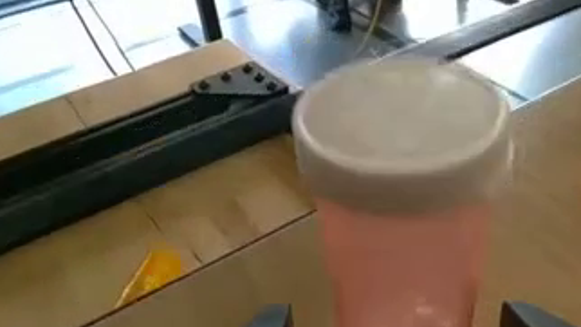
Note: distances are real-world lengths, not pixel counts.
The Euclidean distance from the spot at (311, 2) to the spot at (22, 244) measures 275.2 centimeters.
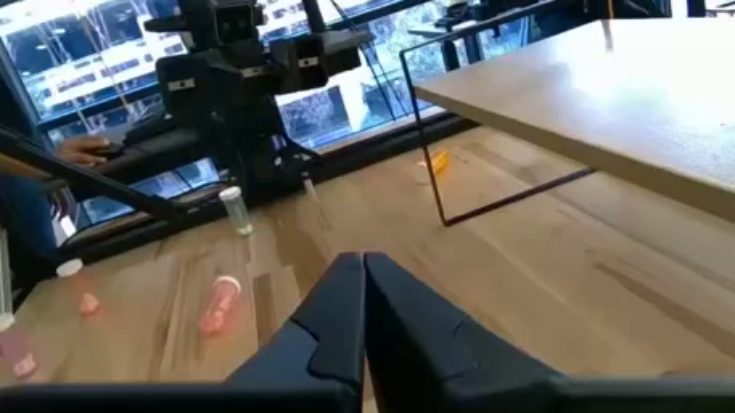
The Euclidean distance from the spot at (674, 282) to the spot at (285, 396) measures 41.4 centimeters.
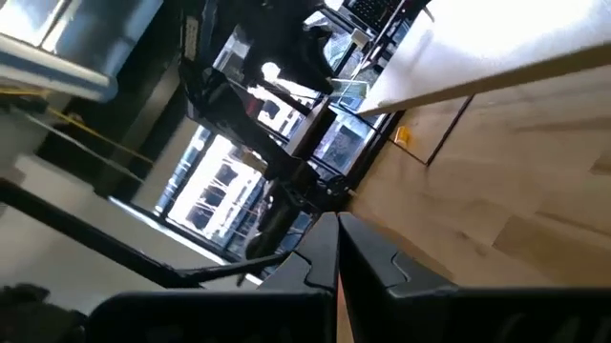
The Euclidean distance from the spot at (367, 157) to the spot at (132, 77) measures 308.8 centimeters.
